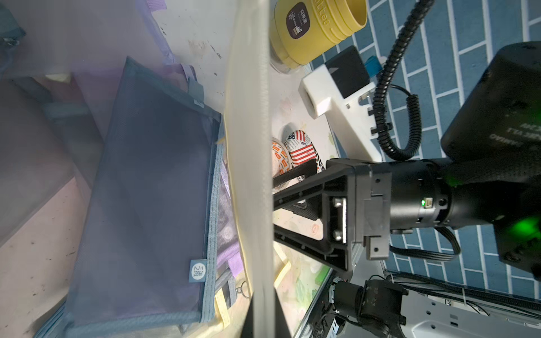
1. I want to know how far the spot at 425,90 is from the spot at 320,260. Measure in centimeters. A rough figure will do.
51 cm.
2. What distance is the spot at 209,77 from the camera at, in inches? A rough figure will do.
11 in.
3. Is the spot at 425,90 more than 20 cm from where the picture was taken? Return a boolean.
True
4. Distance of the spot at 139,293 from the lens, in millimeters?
170 mm.
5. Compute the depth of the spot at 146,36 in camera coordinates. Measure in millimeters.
225 mm.
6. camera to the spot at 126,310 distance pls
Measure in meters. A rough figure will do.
0.16 m.
